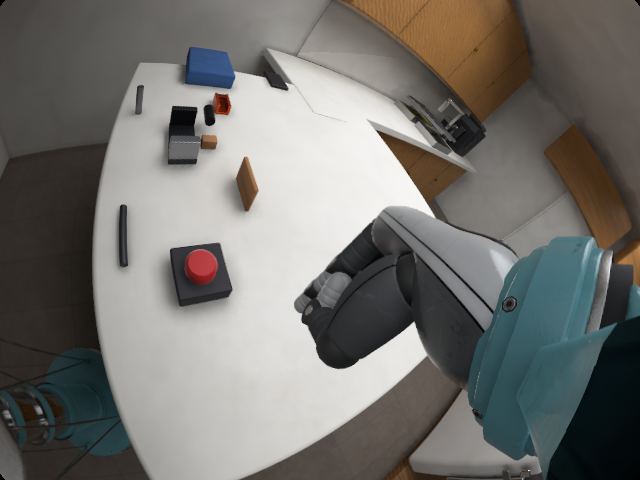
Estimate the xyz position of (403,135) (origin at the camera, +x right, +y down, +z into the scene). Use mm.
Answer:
(599, -750, 1530)

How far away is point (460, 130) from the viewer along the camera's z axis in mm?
2288

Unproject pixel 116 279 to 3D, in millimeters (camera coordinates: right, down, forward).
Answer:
(-332, 64, 287)

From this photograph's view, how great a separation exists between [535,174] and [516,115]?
92.8 cm

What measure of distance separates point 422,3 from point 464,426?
2.88m

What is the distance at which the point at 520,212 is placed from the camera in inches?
102.10

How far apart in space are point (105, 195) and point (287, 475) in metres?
1.48

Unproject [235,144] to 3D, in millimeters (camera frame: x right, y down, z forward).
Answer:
(-229, -259, 585)

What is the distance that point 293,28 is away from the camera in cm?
116.8

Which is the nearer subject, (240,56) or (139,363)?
(139,363)

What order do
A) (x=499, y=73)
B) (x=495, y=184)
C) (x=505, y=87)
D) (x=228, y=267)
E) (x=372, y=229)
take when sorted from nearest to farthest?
(x=372, y=229) < (x=228, y=267) < (x=499, y=73) < (x=505, y=87) < (x=495, y=184)

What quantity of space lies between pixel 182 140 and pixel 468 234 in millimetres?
522

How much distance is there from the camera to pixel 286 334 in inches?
15.89

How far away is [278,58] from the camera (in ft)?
3.86

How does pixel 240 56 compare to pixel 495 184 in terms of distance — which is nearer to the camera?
pixel 240 56

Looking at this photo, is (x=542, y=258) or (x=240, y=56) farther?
(x=240, y=56)

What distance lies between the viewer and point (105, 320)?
247 millimetres

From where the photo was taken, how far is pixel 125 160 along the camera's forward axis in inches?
15.19

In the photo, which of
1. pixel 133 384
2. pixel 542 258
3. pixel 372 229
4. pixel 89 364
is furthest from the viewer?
pixel 89 364

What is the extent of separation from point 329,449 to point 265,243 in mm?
1360

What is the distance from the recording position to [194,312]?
33.9cm

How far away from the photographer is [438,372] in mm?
1770

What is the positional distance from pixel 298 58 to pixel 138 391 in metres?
1.92
